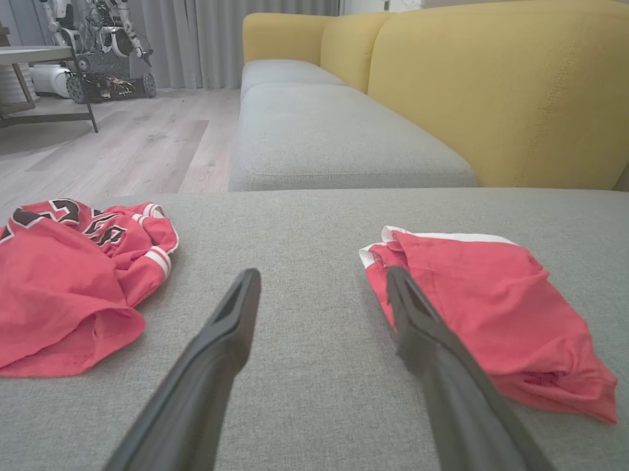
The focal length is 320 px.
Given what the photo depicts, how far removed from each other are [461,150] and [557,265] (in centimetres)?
60.0

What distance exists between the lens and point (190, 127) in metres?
2.155

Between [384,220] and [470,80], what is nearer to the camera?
[384,220]

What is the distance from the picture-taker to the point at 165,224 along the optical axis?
33.9 cm

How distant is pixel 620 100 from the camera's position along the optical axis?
0.605 metres

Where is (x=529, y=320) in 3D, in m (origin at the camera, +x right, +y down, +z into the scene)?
(0.157, 0.062, 0.224)

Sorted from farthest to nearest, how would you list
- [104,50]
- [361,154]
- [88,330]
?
[104,50]
[361,154]
[88,330]

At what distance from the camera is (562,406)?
0.205 m

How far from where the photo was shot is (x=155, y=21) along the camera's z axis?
3.124 meters

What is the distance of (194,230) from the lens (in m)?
0.381

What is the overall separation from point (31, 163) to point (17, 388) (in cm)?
180.7

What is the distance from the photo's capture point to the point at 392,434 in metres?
0.197

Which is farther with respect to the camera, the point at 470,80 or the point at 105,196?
the point at 105,196

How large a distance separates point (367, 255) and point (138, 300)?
20.1cm

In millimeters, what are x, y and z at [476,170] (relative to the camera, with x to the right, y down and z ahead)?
(411, -165, 803)

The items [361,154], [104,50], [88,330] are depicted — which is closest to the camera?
[88,330]

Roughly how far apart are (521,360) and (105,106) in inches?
127.77

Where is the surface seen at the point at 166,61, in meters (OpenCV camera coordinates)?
(-1.512, -1.784, 3.311)

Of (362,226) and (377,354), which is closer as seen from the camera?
(377,354)

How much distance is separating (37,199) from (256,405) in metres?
1.481

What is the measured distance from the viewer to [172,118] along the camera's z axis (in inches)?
92.09

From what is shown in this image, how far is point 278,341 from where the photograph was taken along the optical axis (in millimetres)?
248

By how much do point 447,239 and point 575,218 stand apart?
0.932 feet
